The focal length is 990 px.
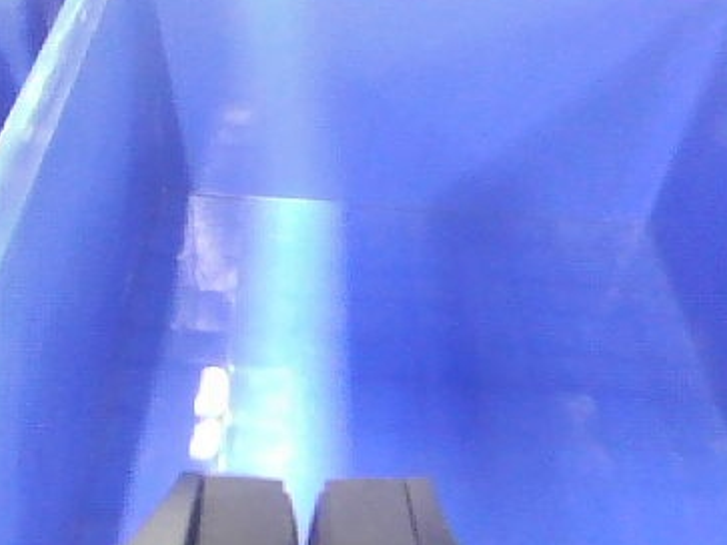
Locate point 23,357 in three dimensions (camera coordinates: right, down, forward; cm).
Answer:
(-11.4, 2.9, 32.5)

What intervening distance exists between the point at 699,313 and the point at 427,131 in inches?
6.95

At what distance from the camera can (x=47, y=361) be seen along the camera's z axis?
1.159 ft

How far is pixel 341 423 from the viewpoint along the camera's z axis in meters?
0.470

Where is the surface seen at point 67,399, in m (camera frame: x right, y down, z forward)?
(-0.116, 0.050, 0.381)

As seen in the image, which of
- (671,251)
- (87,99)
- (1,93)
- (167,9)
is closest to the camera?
(87,99)

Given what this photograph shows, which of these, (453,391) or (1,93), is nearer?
(1,93)

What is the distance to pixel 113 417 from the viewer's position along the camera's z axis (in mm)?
451

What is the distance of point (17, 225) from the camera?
12.35 inches

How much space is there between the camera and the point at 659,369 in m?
0.519

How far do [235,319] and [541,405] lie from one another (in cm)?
16.1

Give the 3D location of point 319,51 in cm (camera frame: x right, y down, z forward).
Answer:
(-2.4, -12.1, 54.8)

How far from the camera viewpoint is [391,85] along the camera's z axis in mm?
561

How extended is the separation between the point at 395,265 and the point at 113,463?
205 mm

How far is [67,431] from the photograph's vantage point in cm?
38.2

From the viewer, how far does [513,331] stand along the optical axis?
0.532 m

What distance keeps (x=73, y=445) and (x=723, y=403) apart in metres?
0.308

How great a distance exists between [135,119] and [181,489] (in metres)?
0.404

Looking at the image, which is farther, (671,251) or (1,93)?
(671,251)

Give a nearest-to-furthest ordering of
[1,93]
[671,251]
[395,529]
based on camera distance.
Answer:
[395,529] < [1,93] < [671,251]

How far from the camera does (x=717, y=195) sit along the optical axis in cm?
52.8

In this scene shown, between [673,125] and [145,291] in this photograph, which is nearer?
[145,291]

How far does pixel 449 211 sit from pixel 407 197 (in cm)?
2.7
